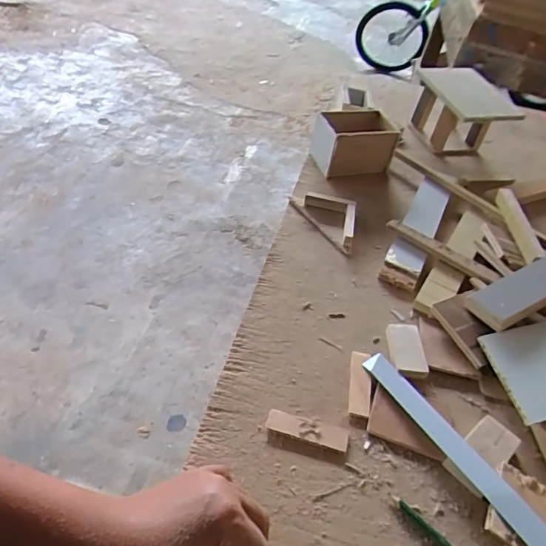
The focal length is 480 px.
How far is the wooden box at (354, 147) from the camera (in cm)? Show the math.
Edge pixels: (309, 144), (397, 144)
True size ≈ 14.1 cm
Apparent size = 397 - 309 = 88 px
Depth = focal length × true size / apparent size = 480 × 14.1 / 88 = 76.9 cm
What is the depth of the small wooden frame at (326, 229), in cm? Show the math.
Edge pixels: (290, 196), (350, 255)
True size ≈ 11.6 cm
Apparent size = √((350 - 290)² + (255 - 196)²) = 84 px
Depth = focal length × true size / apparent size = 480 × 11.6 / 84 = 66.3 cm
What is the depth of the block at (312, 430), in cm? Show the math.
Edge pixels: (266, 419), (348, 442)
True size ≈ 7.7 cm
Apparent size = √((348 - 266)² + (442 - 419)²) = 85 px
Depth = focal length × true size / apparent size = 480 × 7.7 / 85 = 43.5 cm
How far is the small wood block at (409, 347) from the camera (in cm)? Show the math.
Edge pixels: (398, 323), (413, 378)
True size ≈ 6.1 cm
Apparent size = √((413 - 398)² + (378 - 323)²) = 57 px
Depth = focal length × true size / apparent size = 480 × 6.1 / 57 = 51.4 cm
